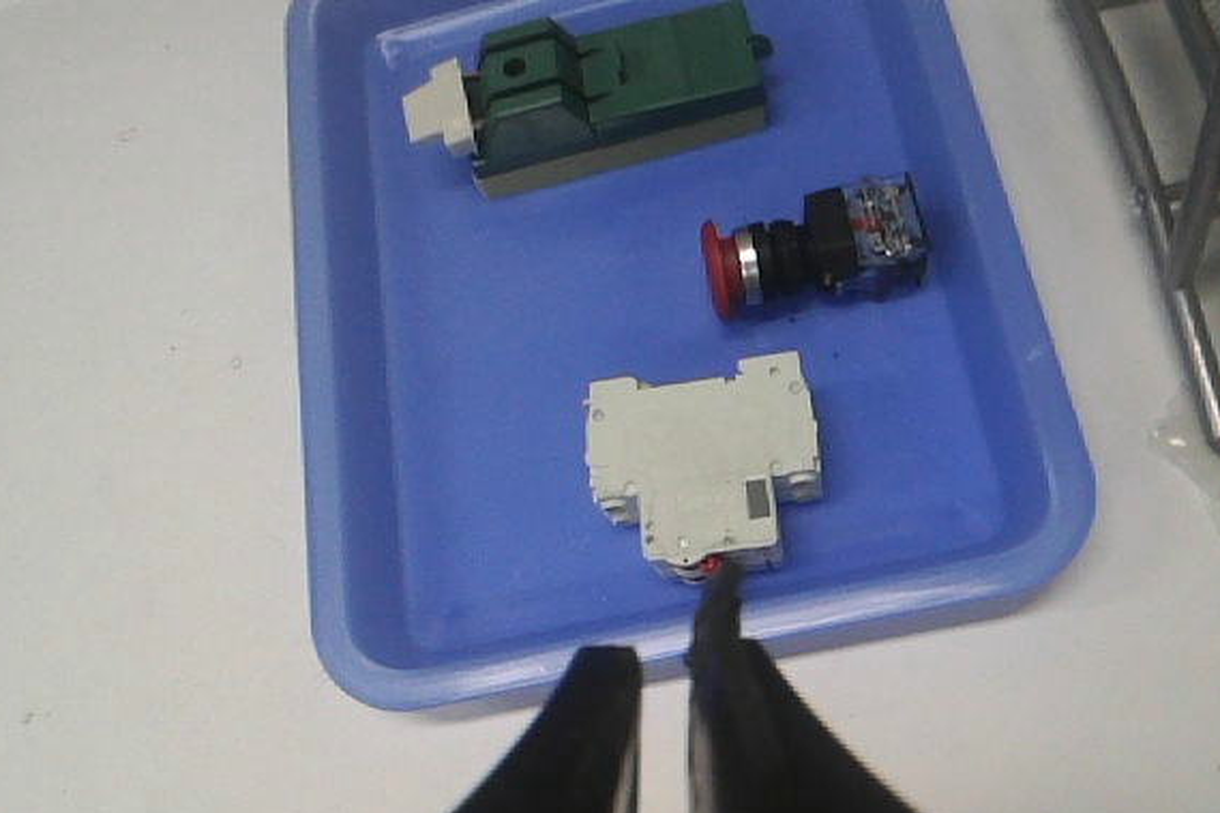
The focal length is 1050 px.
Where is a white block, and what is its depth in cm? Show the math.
Location: (704, 462)
Opposite edges: (592, 488), (819, 454)
Size in pixels = √((819 - 592)² + (488 - 454)²) = 230 px
Actual size ≈ 7.3 cm
Distance from the camera = focal length × actual size / size in pixels = 1050 × 7.3 / 230 = 33.3 cm
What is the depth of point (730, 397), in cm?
34.2
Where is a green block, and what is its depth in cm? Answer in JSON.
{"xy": [594, 97], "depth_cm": 39.0}
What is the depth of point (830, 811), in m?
0.076
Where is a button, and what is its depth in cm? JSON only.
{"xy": [815, 245], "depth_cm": 35.9}
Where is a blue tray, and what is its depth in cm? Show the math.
Location: (382, 432)
Opposite edges: (300, 358), (1045, 320)
Size in pixels = √((1045 - 300)² + (358 - 320)²) = 746 px
Actual size ≈ 25.5 cm
Distance from the camera = focal length × actual size / size in pixels = 1050 × 25.5 / 746 = 35.9 cm
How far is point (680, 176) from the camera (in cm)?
40.9
